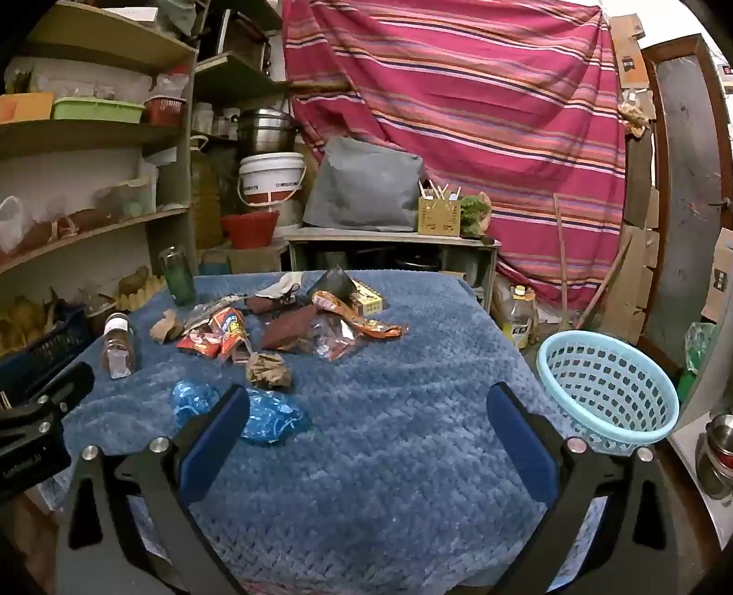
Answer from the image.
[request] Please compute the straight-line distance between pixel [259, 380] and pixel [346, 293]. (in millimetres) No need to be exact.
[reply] Best guess: 239 mm.
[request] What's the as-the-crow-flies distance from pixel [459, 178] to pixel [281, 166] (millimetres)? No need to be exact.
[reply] Roughly 798 mm in a straight line.
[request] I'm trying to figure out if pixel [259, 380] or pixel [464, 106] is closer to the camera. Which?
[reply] Pixel [259, 380] is nearer the lens.
